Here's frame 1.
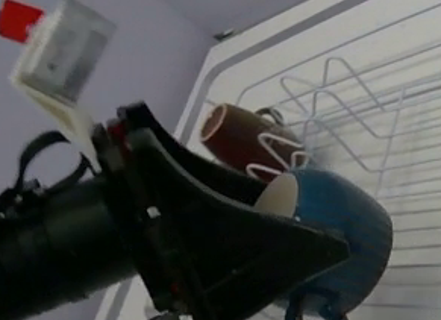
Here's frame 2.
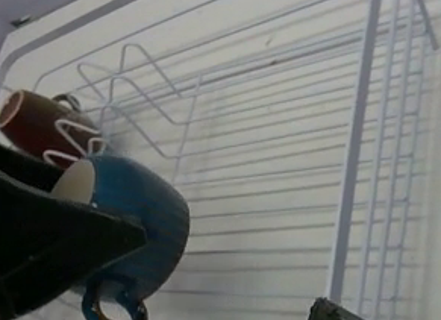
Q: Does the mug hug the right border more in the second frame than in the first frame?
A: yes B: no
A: B: no
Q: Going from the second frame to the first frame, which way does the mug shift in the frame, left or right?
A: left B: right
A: B: right
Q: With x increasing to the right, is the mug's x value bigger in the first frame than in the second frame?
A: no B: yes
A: B: yes
